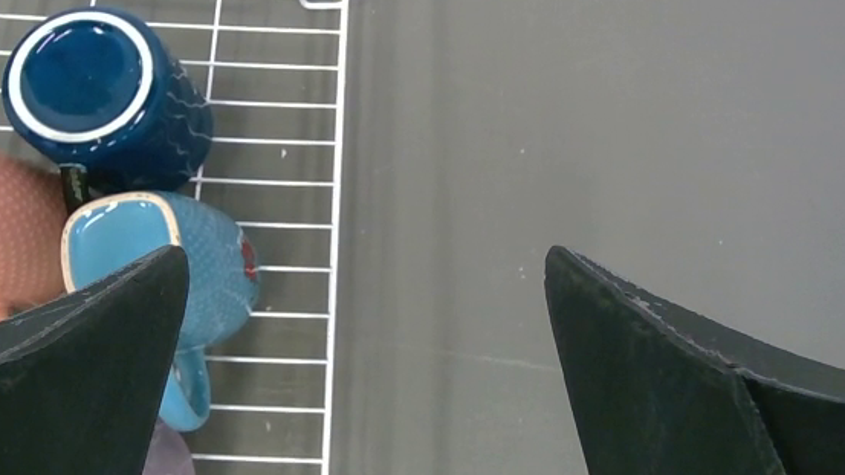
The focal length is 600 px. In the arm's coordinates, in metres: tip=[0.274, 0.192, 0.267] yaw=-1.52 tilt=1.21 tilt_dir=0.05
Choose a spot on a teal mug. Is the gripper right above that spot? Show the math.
Teal mug: pixel (113, 229)
Spot straight below the gripper: (366, 339)
Offset right in the picture ≈ -0.107 m
Offset up in the picture ≈ 0.032 m
Picture right, in the arm's axes = (cos(yaw), sin(yaw)) = (cos(-1.52), sin(-1.52)) = (0.051, -0.999)
Picture up, in the arm's axes = (-sin(yaw), cos(yaw)) = (0.999, 0.051)
Move = offset right · picture right + offset up · picture up = -0.107 · (0.051, -0.999) + 0.032 · (0.999, 0.051) = (0.027, 0.109) m
New position = tip + move = (0.274, 0.192) + (0.027, 0.109) = (0.301, 0.301) m
Length of the move = √(0.027² + 0.109²) = 0.112 m
Lined up (within 0.02 m)? 0.112 ≥ 0.02, so no
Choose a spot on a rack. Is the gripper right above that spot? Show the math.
Rack: pixel (252, 19)
Spot straight below the gripper: (366, 339)
Offset right in the picture ≈ -0.088 m
Offset up in the picture ≈ 0.231 m
Picture right, in the arm's axes = (cos(yaw), sin(yaw)) = (cos(-1.52), sin(-1.52)) = (0.051, -0.999)
Picture up, in the arm's axes = (-sin(yaw), cos(yaw)) = (0.999, 0.051)
Move = offset right · picture right + offset up · picture up = -0.088 · (0.051, -0.999) + 0.231 · (0.999, 0.051) = (0.226, 0.100) m
New position = tip + move = (0.274, 0.192) + (0.226, 0.100) = (0.500, 0.292) m
Length of the move = √(0.226² + 0.100²) = 0.247 m
Lined up (within 0.02 m)? 0.247 ≥ 0.02, so no
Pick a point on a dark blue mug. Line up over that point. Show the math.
Dark blue mug: pixel (100, 100)
Spot straight below the gripper: (366, 339)
Offset right in the picture ≈ -0.132 m
Offset up in the picture ≈ 0.103 m
Picture right, in the arm's axes = (cos(yaw), sin(yaw)) = (cos(-1.52), sin(-1.52)) = (0.051, -0.999)
Picture up, in the arm's axes = (-sin(yaw), cos(yaw)) = (0.999, 0.051)
Move = offset right · picture right + offset up · picture up = -0.132 · (0.051, -0.999) + 0.103 · (0.999, 0.051) = (0.096, 0.137) m
New position = tip + move = (0.274, 0.192) + (0.096, 0.137) = (0.370, 0.329) m
Length of the move = √(0.096² + 0.137²) = 0.167 m
Lined up before moving (within 0.02 m)? 0.167 ≥ 0.02, so no
